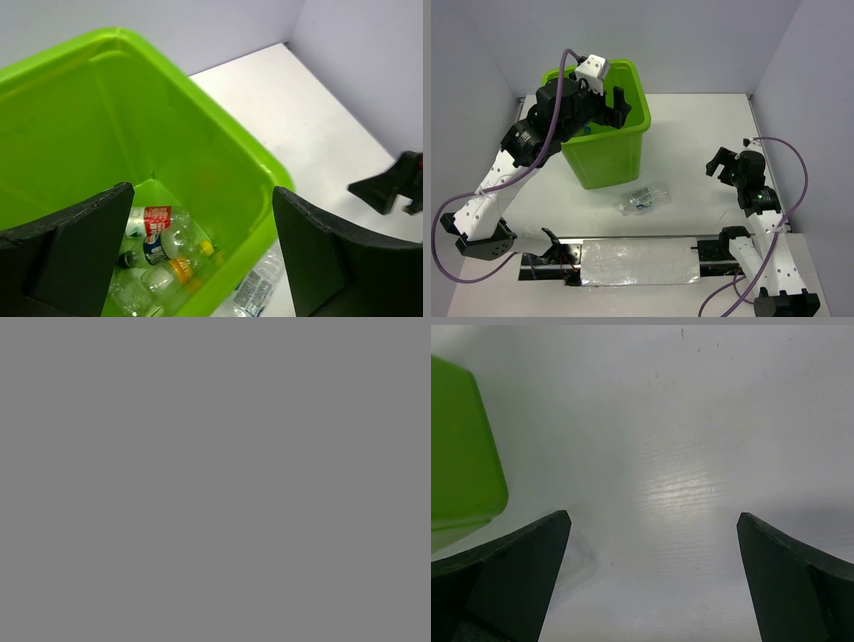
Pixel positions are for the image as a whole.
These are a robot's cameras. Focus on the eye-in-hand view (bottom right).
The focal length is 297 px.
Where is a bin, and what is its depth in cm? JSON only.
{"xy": [454, 453], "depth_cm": 34.3}
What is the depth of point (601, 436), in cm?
34.7
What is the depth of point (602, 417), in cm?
34.7
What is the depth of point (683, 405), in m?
0.31
